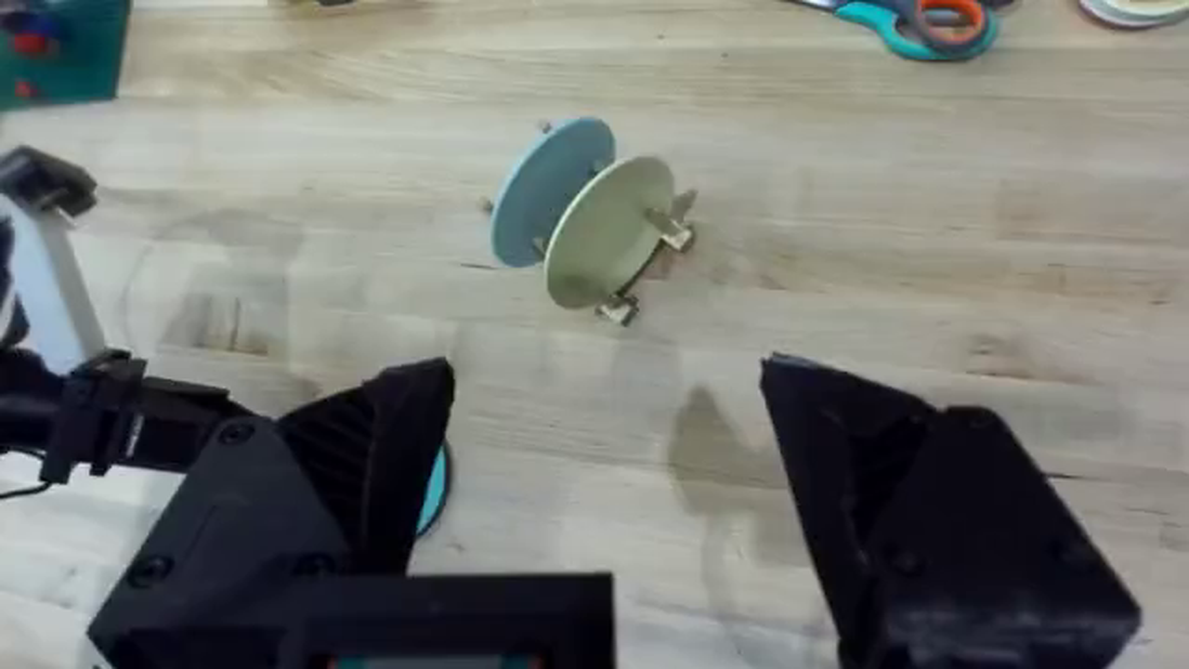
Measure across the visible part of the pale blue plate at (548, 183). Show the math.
Real span ≈ 10.6 cm
Edges: (495, 255), (595, 119)
Span in the image = √((595 − 495)² + (255 − 119)²) = 169 px
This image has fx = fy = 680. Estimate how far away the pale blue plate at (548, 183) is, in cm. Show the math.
Depth = focal length × real span ÷ span in the image = 680 × 10.6 ÷ 169 = 42.7 cm
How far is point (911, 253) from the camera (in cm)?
45.9
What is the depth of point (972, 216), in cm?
45.3
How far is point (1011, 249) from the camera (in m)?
0.44
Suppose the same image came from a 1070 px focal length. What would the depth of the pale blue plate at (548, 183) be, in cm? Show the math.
Depth = focal length × real span ÷ span in the image = 1070 × 10.6 ÷ 169 = 67.1 cm
